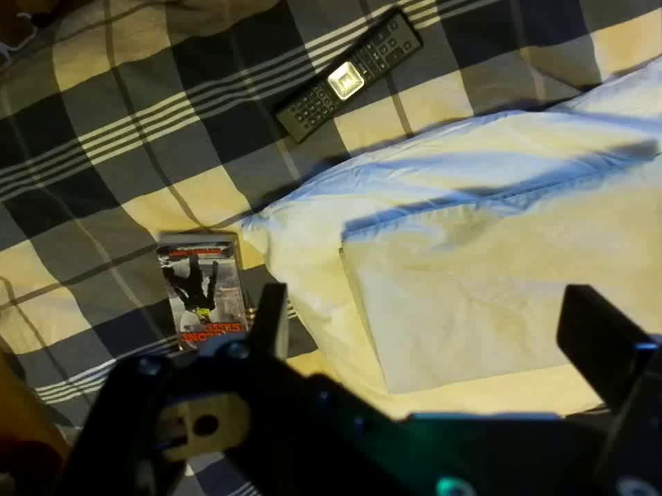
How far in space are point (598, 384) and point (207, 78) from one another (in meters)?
0.58

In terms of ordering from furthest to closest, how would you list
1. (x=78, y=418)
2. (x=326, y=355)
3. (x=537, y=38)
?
1. (x=78, y=418)
2. (x=326, y=355)
3. (x=537, y=38)

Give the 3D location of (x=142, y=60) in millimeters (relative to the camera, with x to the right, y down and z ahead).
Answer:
(-234, -233, 626)

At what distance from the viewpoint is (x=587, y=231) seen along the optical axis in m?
0.56

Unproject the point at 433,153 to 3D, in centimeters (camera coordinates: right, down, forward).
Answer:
(12.1, -11.2, 60.0)

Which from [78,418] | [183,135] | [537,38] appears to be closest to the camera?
[537,38]

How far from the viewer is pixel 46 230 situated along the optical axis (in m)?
0.70

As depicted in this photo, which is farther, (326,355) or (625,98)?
(326,355)

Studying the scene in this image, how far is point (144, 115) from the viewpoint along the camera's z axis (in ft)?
2.08

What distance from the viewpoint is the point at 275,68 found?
1.977ft

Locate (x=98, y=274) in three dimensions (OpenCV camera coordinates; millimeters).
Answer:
(-334, 38, 723)

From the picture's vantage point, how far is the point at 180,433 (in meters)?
0.11

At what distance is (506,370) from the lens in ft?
2.19

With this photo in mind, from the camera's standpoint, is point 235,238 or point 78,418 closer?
point 235,238

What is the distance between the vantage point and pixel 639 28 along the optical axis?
55.1 centimetres

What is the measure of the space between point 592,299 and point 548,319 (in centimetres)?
51.1

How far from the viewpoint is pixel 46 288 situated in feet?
2.43

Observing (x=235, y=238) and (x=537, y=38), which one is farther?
(x=235, y=238)

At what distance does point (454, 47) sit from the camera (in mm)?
574

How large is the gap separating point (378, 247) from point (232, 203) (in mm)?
209

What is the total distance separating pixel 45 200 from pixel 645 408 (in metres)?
0.75

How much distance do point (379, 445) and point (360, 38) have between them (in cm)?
56.8

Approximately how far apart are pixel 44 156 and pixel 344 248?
0.42m
